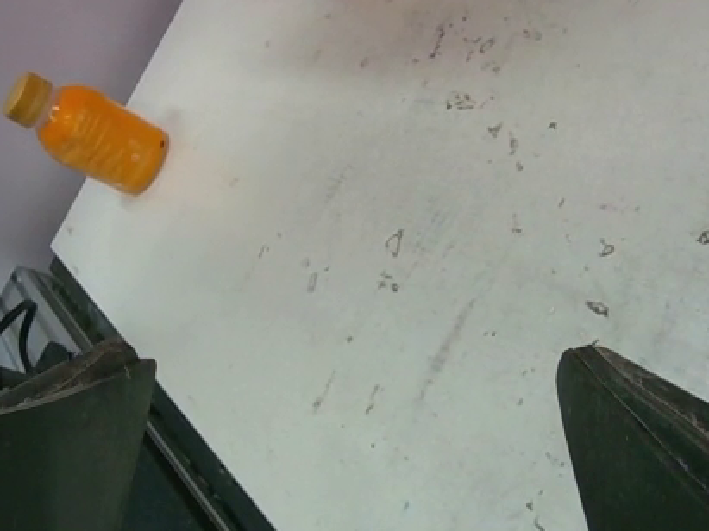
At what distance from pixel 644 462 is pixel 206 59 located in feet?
1.97

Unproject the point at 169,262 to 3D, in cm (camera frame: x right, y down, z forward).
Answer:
(-13.3, -0.2, 54.4)

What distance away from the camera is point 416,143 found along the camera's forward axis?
39.1cm

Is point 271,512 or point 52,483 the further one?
point 271,512

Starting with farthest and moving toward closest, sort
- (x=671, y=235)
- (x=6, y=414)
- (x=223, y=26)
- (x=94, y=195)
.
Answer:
(x=94, y=195) → (x=223, y=26) → (x=671, y=235) → (x=6, y=414)

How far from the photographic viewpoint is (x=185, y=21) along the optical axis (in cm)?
71.7

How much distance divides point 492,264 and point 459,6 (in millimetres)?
169

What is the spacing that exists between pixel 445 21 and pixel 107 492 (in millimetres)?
348

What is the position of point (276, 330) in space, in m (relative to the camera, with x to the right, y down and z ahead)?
(-0.043, 0.036, 0.416)

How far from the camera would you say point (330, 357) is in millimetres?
374

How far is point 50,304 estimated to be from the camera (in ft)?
2.19

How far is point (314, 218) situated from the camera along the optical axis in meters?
0.43

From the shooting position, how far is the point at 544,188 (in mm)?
316

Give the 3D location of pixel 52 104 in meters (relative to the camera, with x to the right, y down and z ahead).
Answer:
(-0.230, -0.123, 0.572)

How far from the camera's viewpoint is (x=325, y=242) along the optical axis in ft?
1.36

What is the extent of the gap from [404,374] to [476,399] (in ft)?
0.14

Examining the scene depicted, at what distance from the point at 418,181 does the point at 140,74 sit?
506 millimetres

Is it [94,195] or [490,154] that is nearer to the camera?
[490,154]

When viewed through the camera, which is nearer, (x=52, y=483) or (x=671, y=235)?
(x=52, y=483)

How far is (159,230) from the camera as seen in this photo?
0.57 metres

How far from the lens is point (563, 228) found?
0.30 m

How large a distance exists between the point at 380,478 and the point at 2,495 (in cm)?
24.4

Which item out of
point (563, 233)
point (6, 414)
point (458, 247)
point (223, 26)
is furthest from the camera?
point (223, 26)
